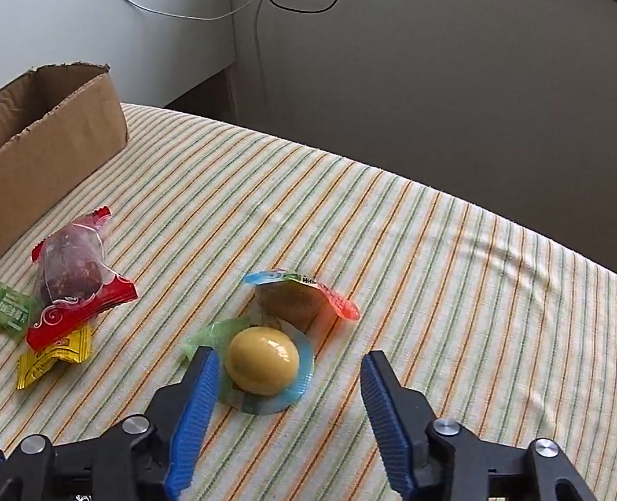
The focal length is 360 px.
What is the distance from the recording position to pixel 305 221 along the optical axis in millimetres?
185

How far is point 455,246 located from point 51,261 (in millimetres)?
196

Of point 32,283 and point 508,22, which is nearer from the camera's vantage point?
point 32,283

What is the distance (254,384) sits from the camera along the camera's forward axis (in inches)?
4.77

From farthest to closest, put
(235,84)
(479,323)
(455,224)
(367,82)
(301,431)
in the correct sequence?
(235,84) > (367,82) > (455,224) > (479,323) > (301,431)

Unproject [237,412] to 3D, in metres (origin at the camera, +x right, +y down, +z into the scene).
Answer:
(-0.027, 0.061, 0.124)

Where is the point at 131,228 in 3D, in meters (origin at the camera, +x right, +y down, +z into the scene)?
(-0.099, -0.013, 0.182)

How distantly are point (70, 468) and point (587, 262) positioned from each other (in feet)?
0.839

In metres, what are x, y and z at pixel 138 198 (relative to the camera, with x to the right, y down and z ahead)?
(-0.102, -0.033, 0.197)

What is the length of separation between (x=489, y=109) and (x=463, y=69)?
73 mm

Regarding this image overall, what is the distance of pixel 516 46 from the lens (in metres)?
0.381

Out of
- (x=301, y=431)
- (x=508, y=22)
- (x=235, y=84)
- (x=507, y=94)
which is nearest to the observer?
(x=301, y=431)

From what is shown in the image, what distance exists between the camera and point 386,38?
473mm

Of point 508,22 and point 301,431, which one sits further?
point 508,22

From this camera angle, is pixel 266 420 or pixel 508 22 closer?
pixel 266 420

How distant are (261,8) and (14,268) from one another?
1.885ft

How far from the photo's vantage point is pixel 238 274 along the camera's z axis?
6.46 inches

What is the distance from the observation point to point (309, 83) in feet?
1.949

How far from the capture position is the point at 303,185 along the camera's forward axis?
20.3 centimetres

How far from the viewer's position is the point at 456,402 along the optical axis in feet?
0.411

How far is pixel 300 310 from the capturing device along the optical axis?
135 mm

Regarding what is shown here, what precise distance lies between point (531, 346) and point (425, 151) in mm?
499

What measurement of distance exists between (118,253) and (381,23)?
0.502 m
